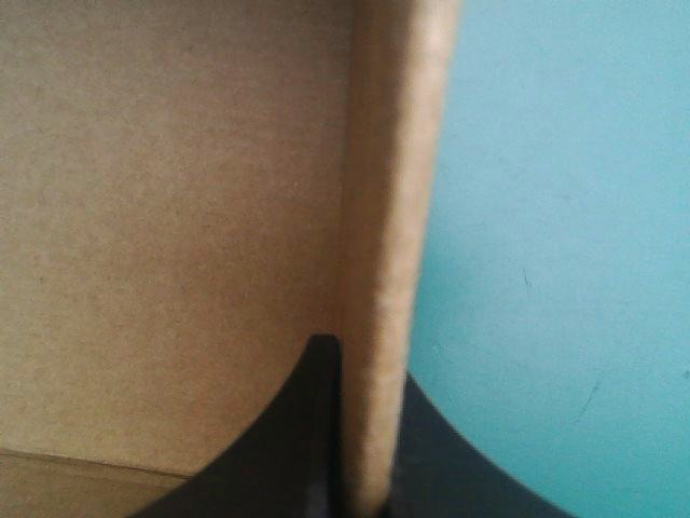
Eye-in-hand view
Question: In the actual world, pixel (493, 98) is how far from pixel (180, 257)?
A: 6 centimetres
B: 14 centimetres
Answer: B

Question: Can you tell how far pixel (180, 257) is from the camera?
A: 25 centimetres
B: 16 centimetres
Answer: B

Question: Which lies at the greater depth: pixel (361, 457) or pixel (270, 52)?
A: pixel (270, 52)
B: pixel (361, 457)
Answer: A

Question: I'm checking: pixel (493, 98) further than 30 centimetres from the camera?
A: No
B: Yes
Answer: A

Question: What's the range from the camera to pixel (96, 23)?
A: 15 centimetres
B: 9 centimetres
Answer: A

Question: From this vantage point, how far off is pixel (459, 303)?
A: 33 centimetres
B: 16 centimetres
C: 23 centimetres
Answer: C

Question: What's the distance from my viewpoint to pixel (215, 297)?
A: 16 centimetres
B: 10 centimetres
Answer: A

